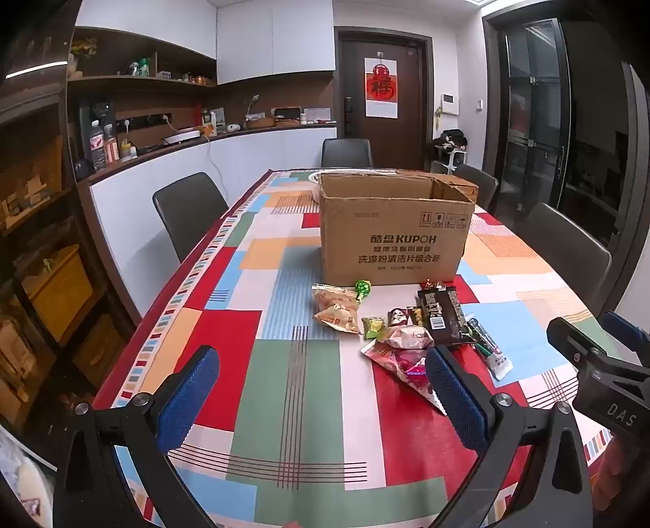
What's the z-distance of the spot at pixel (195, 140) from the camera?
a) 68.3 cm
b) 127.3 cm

b

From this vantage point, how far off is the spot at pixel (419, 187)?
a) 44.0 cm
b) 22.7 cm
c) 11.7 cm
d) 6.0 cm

a

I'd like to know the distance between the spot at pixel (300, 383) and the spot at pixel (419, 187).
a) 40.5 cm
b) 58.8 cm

a

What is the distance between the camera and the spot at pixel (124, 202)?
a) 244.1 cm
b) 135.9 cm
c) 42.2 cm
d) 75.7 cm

d

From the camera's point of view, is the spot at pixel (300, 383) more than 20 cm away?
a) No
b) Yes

b

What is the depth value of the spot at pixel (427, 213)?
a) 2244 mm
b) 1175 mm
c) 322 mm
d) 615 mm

c

